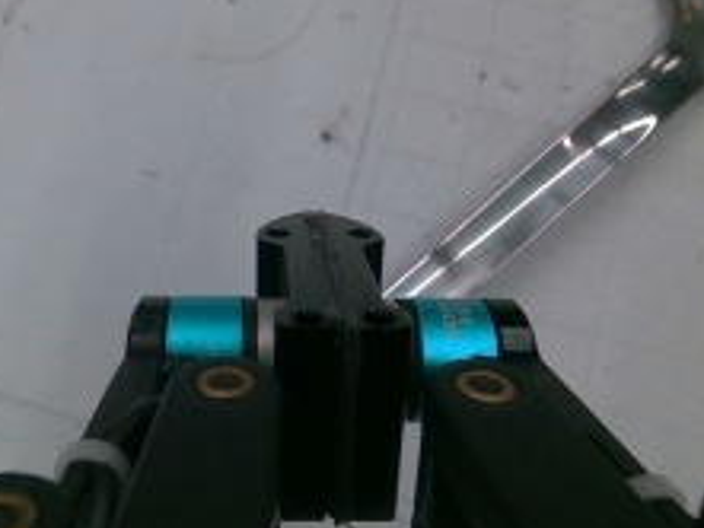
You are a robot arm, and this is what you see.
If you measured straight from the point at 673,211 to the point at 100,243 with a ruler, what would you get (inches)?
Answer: 6.8 inches
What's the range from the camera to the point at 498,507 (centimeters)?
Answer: 5.9 centimeters
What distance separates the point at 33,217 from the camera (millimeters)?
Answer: 210 millimeters
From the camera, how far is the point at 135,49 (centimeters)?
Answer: 22.1 centimeters
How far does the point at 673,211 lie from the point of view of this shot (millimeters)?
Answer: 220 millimeters
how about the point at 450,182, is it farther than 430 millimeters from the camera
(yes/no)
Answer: No
